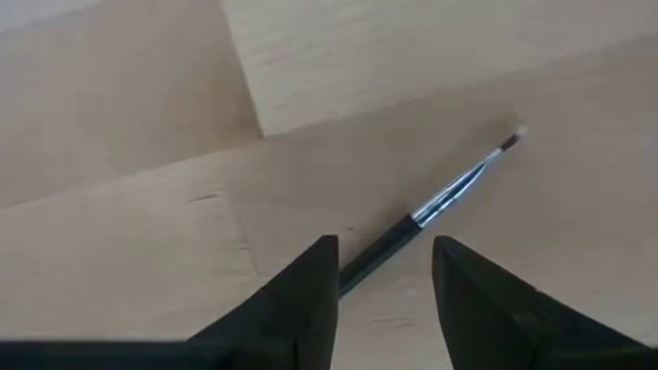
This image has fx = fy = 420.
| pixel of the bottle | No bottle visible. |
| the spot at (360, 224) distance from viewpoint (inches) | 4.7 |
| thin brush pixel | (438, 205) |
